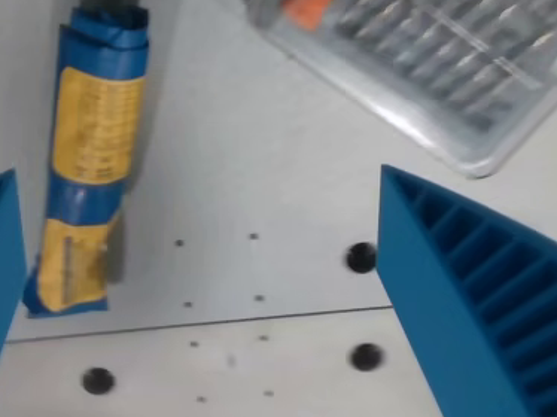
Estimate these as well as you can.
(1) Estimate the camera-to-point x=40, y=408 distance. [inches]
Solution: 18.8 in
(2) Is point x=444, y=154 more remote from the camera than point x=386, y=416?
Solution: no
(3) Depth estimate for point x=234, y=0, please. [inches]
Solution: 14.9 in
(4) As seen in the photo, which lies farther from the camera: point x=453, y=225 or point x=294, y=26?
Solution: point x=294, y=26
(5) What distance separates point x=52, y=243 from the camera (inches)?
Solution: 15.6 in
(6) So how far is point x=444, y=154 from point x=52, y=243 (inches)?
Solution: 7.0 in
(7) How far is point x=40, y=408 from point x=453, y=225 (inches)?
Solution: 15.5 in
